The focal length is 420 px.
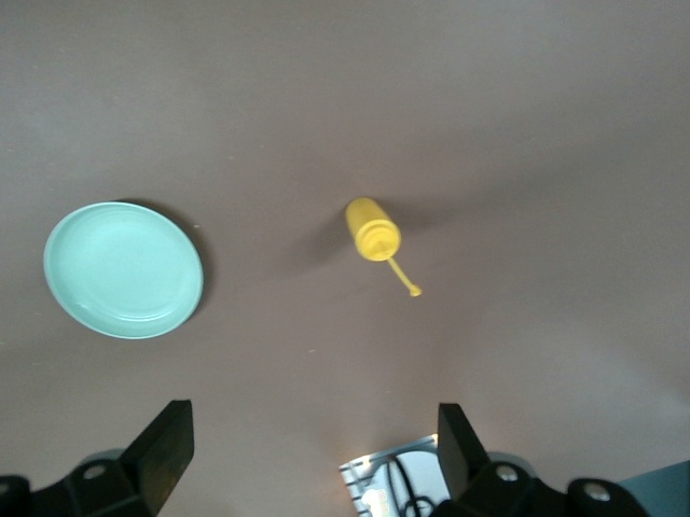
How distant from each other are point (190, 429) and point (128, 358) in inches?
22.28

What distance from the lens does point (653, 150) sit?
1.965 feet

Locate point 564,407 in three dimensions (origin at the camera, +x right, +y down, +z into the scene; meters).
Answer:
(0.391, 0.267, 0.747)

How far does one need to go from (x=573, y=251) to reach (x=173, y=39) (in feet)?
2.06

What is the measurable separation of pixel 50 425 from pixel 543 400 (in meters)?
0.83

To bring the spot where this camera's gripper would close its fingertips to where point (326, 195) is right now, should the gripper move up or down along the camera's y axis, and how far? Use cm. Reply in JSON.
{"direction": "up", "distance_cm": 14.9}

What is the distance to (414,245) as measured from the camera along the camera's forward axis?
24.12 inches

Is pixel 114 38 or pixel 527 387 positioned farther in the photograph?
pixel 527 387

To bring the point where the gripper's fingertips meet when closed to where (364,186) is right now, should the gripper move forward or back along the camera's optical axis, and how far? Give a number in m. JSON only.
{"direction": "forward", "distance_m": 0.412}

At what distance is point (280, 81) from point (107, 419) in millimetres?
586

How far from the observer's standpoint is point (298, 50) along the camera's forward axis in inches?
20.07

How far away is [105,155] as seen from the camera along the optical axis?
530 millimetres

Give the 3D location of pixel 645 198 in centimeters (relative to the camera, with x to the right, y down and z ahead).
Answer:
(44.9, -9.3, 62.3)

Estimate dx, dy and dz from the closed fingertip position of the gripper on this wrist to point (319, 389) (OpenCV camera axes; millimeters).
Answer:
(-35, 152, 520)

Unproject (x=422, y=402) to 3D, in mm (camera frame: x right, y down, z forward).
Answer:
(127, 243, 712)

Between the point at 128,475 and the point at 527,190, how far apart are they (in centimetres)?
60.5

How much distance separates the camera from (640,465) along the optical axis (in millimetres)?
816

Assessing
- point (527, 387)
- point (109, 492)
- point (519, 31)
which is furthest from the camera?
point (527, 387)

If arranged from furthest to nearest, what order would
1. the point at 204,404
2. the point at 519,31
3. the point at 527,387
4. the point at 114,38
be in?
the point at 527,387
the point at 204,404
the point at 519,31
the point at 114,38

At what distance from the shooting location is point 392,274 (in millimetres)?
626

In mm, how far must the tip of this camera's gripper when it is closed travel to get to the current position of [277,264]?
452

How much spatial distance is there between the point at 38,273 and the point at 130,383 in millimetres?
211

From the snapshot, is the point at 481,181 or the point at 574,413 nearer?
the point at 481,181

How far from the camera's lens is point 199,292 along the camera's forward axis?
0.58 m

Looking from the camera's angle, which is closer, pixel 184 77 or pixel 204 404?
pixel 184 77

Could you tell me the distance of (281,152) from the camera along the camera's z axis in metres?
0.55

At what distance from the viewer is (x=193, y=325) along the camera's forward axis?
623 millimetres
